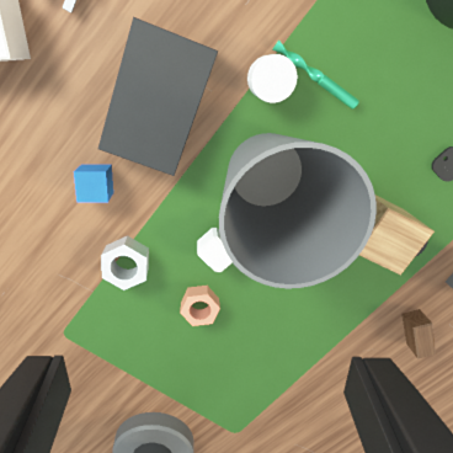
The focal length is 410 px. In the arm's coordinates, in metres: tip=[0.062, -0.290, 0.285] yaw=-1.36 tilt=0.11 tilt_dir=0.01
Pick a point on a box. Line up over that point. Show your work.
Box: at (155, 96)
Going straight down, the gripper lands at: (198, 159)
Gap right in the image ≈ -0.031 m
Gap up in the image ≈ 0.053 m
Image right, in the arm's axes = (cos(yaw), sin(yaw)) = (cos(-1.36), sin(-1.36)) = (0.209, -0.978)
Image up, in the arm's axes = (-sin(yaw), cos(yaw)) = (0.978, 0.209)
Move = gap right × image right + gap up × image up = -0.031 × (0.209, -0.978) + 0.053 × (0.978, 0.209) = (0.045, 0.041) m
New position = tip + move = (0.062, -0.290) + (0.045, 0.041) = (0.107, -0.249) m
Length of the move = √(0.045² + 0.041²) = 0.061 m
Lined up already (within 0.02 m)? 0.061 ≥ 0.02, so no
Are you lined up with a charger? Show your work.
Charger: at (213, 250)
Going straight down, the gripper lands at: (198, 159)
Gap right in the image ≈ 0.012 m
Gap up in the image ≈ -0.070 m
Image right, in the arm's axes = (cos(yaw), sin(yaw)) = (cos(-1.36), sin(-1.36)) = (0.209, -0.978)
Image up, in the arm's axes = (-sin(yaw), cos(yaw)) = (0.978, 0.209)
Move = gap right × image right + gap up × image up = 0.012 × (0.209, -0.978) + (-0.070) × (0.978, 0.209) = (-0.066, -0.026) m
New position = tip + move = (0.062, -0.290) + (-0.066, -0.026) = (-0.004, -0.316) m
Length of the move = √((-0.066)² + (-0.026)²) = 0.071 m
Lined up (within 0.02 m)? 0.071 ≥ 0.02, so no
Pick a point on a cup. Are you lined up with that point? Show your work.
Cup: at (294, 211)
Going straight down, the gripper lands at: (198, 159)
Gap right in the image ≈ 0.076 m
Gap up in the image ≈ -0.036 m
Image right, in the arm's axes = (cos(yaw), sin(yaw)) = (cos(-1.36), sin(-1.36)) = (0.209, -0.978)
Image up, in the arm's axes = (-sin(yaw), cos(yaw)) = (0.978, 0.209)
Move = gap right × image right + gap up × image up = 0.076 × (0.209, -0.978) + (-0.036) × (0.978, 0.209) = (-0.019, -0.082) m
New position = tip + move = (0.062, -0.290) + (-0.019, -0.082) = (0.043, -0.372) m
Length of the move = √((-0.019)² + (-0.082)²) = 0.084 m
Lined up (within 0.02 m)? 0.084 ≥ 0.02, so no
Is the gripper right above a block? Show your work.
Block: at (94, 182)
Going straight down, the gripper lands at: (198, 159)
Gap right in the image ≈ -0.082 m
Gap up in the image ≈ -0.012 m
Image right, in the arm's axes = (cos(yaw), sin(yaw)) = (cos(-1.36), sin(-1.36)) = (0.209, -0.978)
Image up, in the arm's axes = (-sin(yaw), cos(yaw)) = (0.978, 0.209)
Move = gap right × image right + gap up × image up = -0.082 × (0.209, -0.978) + (-0.012) × (0.978, 0.209) = (-0.029, 0.078) m
New position = tip + move = (0.062, -0.290) + (-0.029, 0.078) = (0.033, -0.212) m
Length of the move = √((-0.029)² + 0.078²) = 0.083 m
Lined up (within 0.02 m)? 0.083 ≥ 0.02, so no
